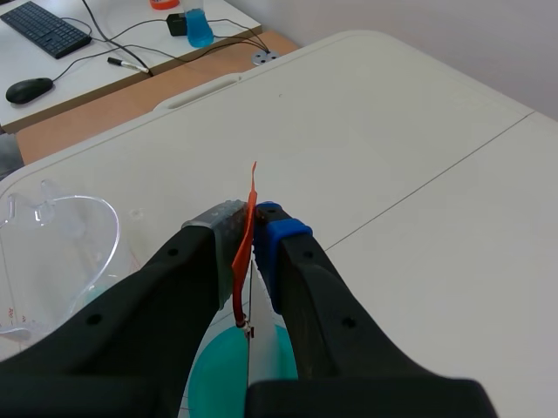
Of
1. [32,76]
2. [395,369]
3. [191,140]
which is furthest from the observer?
[32,76]

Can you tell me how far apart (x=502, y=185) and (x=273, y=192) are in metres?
0.21

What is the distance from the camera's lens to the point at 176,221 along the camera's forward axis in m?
0.31

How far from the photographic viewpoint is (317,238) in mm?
293

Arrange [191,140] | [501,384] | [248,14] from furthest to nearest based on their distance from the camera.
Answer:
[248,14] > [191,140] > [501,384]

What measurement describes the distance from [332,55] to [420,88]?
0.13 m

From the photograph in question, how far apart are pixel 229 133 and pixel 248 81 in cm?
9.6

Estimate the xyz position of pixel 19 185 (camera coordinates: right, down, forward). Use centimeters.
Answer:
(-27.1, -2.2, 34.5)

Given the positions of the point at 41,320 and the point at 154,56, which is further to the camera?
the point at 154,56

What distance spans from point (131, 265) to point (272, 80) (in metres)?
0.28

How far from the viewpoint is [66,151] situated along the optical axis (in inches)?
14.59

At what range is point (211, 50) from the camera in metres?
0.89

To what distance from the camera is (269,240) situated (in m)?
0.10

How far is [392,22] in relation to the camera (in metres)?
0.62

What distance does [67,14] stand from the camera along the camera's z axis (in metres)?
1.05

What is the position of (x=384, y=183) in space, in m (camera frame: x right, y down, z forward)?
(0.095, -0.022, 0.324)

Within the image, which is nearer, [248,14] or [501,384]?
[501,384]

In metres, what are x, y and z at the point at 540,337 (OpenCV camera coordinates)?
(0.179, 0.091, 0.235)

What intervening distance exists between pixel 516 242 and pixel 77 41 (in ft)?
3.60

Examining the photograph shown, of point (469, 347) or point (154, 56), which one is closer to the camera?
point (469, 347)

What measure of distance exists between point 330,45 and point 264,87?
0.410ft

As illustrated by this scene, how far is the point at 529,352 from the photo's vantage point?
0.23 meters

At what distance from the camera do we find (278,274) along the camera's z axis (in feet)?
0.34
